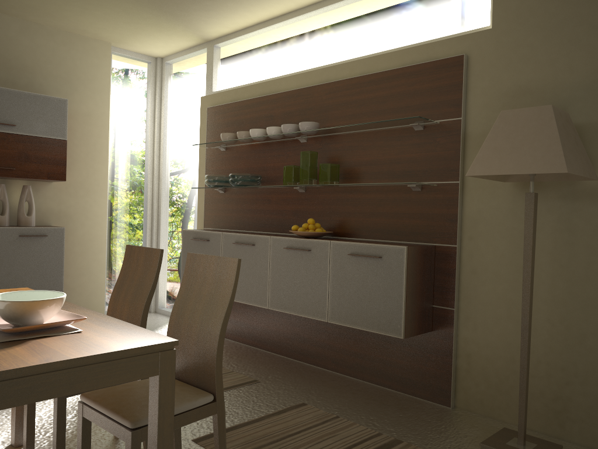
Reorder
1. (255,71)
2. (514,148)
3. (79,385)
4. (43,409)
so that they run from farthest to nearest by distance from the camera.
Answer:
(255,71), (43,409), (514,148), (79,385)

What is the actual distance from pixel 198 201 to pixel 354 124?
7.05ft

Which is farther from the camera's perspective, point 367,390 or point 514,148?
point 367,390

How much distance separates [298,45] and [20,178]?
2.77m

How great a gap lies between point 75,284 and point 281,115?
285cm

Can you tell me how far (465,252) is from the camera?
3.30m

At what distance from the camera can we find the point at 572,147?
2540mm

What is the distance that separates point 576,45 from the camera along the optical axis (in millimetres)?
2858

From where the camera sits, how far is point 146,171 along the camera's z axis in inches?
239

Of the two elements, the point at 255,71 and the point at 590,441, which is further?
the point at 255,71

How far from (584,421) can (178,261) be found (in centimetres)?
424

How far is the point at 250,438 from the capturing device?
9.10 feet

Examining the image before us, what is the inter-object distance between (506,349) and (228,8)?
3.54 meters

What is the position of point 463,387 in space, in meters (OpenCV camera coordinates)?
(1.05, 1.04, 3.30)

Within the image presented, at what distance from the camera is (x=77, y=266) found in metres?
5.42

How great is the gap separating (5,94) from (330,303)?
3.42m

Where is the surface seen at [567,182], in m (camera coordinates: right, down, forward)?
(1.49, -0.23, 2.88)

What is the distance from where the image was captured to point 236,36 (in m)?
5.12

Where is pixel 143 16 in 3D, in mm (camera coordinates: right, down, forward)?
(-1442, -1924, 4798)

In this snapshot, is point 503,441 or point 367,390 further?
point 367,390

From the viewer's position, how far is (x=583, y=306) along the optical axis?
9.24 ft

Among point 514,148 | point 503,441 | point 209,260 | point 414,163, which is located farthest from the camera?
point 414,163

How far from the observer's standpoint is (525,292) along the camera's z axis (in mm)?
2711
